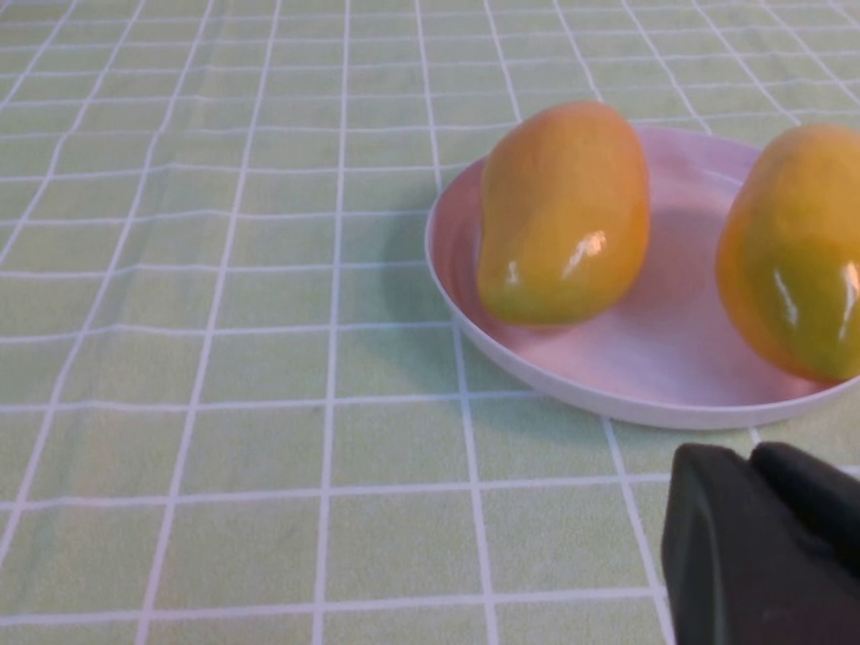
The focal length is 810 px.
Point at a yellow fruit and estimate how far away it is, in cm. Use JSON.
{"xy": [566, 215], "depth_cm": 27.7}
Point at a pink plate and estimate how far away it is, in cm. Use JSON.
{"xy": [661, 362], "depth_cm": 29.7}
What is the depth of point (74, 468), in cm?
26.7
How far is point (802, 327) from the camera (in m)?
0.260
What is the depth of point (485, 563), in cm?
23.8
